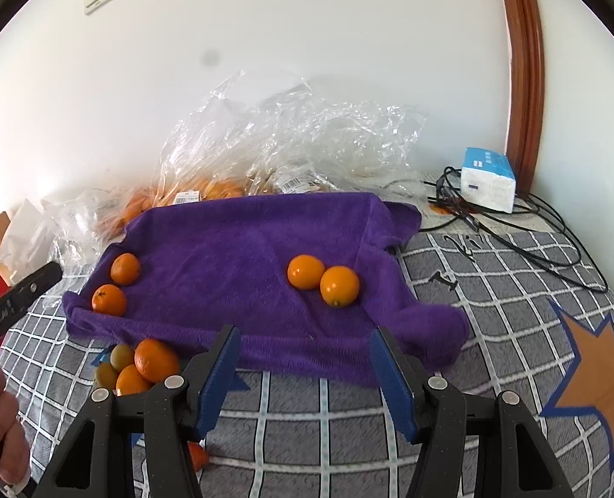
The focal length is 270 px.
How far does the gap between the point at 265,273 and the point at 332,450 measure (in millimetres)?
175

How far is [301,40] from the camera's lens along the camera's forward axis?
13.08 inches

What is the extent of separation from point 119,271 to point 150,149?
0.293 meters

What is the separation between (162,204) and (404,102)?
0.447m

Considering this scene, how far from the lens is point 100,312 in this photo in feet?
0.666

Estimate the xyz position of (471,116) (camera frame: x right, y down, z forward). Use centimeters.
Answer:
(31.4, -25.9, 39.2)

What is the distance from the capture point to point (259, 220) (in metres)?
0.332

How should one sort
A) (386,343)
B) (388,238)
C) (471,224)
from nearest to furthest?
(386,343) < (388,238) < (471,224)

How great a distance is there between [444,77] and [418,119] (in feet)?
0.440

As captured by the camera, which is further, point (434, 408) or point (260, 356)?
point (260, 356)

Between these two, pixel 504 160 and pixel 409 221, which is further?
pixel 504 160

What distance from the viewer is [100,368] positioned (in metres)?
0.163

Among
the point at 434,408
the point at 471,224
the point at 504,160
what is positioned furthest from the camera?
the point at 504,160

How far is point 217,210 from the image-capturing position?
13.24 inches

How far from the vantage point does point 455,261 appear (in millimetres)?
245

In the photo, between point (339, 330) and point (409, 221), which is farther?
point (409, 221)

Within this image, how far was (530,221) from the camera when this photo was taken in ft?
0.982

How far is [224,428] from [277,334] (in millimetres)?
86

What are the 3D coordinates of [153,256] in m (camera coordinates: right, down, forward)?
(-0.203, 0.008, 0.308)

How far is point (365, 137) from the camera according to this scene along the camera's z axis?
35.7 cm

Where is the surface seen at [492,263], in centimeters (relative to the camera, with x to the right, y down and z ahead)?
(20.5, 1.4, 24.1)

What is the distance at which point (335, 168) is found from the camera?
1.201 ft

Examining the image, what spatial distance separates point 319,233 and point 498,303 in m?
0.208
